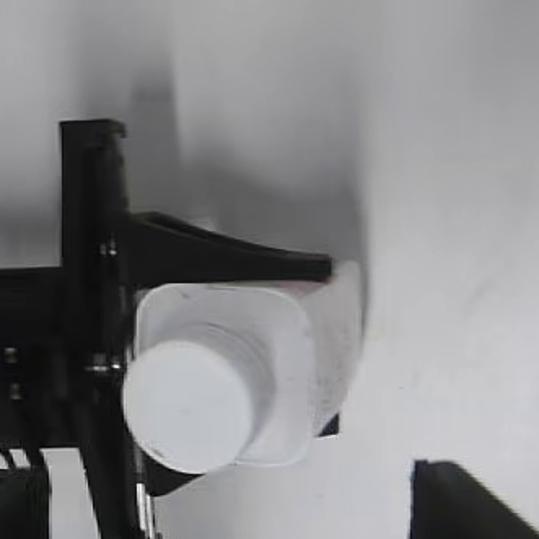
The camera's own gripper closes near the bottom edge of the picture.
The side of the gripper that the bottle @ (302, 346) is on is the right.
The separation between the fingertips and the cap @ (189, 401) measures 0.09 m.
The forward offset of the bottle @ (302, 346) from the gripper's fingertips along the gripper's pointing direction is 0.11 m.
